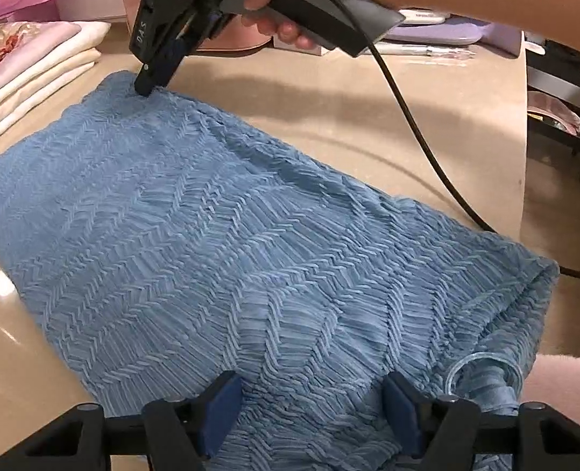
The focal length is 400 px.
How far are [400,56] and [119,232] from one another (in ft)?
0.998

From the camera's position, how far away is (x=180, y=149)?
26.0cm

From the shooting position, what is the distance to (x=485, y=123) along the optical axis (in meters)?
0.279

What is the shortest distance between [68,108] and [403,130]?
30.2 cm

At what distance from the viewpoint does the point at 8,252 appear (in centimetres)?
21.1

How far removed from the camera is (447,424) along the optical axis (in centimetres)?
7.8

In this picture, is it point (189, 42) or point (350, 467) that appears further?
point (189, 42)

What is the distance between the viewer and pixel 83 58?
41.7cm

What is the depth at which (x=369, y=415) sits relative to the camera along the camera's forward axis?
5.28 inches

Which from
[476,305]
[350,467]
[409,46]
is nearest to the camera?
[350,467]

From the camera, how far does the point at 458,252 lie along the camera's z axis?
0.592ft

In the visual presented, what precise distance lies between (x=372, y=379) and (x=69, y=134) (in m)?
0.301

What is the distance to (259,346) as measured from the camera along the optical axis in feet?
0.510

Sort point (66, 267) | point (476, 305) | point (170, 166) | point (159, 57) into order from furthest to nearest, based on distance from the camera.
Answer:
point (159, 57) → point (170, 166) → point (66, 267) → point (476, 305)

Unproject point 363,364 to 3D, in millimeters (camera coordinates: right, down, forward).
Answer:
(28, 49, 147)

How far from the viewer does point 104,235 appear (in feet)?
0.690

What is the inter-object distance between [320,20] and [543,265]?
0.187 m

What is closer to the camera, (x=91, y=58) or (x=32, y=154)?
(x=32, y=154)

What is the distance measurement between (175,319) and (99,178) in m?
0.133

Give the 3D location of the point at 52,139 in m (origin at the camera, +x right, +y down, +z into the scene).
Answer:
(-0.202, -0.088, 0.294)

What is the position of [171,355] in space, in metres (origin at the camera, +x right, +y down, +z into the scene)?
(-0.051, 0.050, 0.159)

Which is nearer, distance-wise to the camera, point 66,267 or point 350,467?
point 350,467

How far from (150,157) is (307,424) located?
200 mm
